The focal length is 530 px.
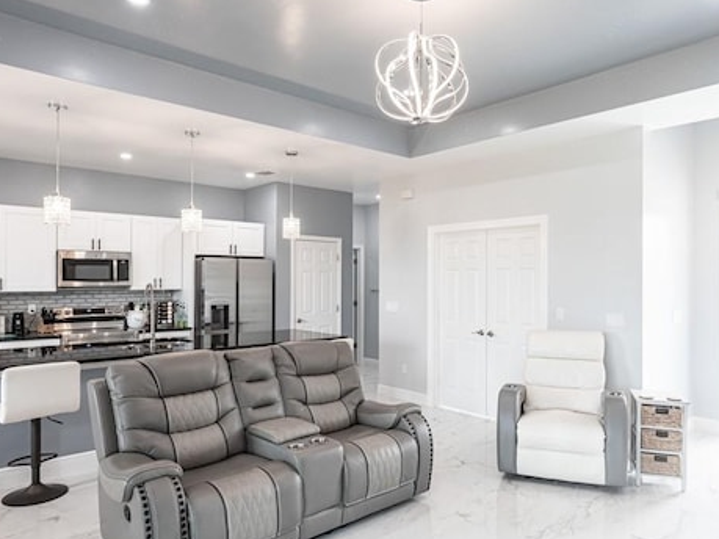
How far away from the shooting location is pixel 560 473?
362cm

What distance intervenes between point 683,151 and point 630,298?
1.71 m

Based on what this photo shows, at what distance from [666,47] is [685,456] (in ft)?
9.39

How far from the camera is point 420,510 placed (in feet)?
11.0

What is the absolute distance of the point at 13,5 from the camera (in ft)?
11.1

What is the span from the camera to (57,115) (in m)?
4.46

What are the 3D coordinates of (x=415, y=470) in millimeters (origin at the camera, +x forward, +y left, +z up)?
(3403, -374, -1321)

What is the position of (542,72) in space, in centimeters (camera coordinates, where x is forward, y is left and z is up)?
(410, -144, 153)

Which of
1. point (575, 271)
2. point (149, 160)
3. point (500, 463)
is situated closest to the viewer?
point (500, 463)

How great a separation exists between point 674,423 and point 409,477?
6.36 ft

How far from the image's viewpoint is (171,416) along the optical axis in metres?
2.98

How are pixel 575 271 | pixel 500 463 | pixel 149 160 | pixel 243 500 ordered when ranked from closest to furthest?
pixel 243 500 → pixel 500 463 → pixel 575 271 → pixel 149 160

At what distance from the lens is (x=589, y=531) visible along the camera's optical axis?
2967mm

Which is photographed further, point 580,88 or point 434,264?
point 434,264

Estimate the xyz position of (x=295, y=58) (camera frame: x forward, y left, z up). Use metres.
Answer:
(4.01, 0.45, 1.53)

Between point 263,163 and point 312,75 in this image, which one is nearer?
point 312,75

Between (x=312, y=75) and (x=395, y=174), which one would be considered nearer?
(x=312, y=75)

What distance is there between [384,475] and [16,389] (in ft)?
7.70

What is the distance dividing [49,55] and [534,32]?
122 inches

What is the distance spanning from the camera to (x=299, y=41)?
146 inches

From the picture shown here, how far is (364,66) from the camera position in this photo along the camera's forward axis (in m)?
4.10

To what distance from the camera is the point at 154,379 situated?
301cm

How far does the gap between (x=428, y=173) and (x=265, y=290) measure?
8.76 feet
